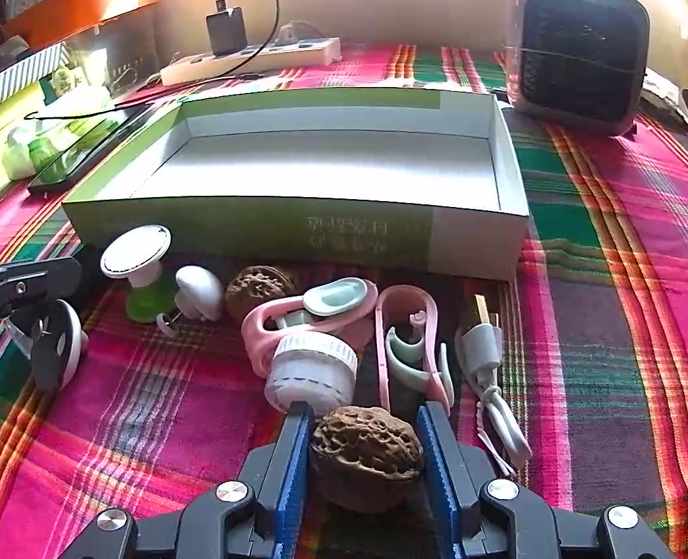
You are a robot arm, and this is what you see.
How far is the plaid tablecloth seen at (662,331) from the brown wrinkled walnut seen at (367,453), in m? A rough figure will do. Digits only.
0.14

need distance the surface at (640,59) to the surface at (55,74)
(in m) A rough figure will do. Digits only.
0.79

Is the brown wrinkled walnut seen at (367,453) less than 0.2 m from the camera? Answer yes or no.
Yes.

Any idea how far the surface at (233,360) is from the surface at (629,392), in m? A rough figure will do. Digits only.
0.15

How far back from the lens is the plaid tablecloth seen at (662,331), in m? A rough figure will do. Digits only.
0.14

What's the z-distance of the surface at (239,484) from the camera, in m? A rough figure will do. Digits only.
0.08

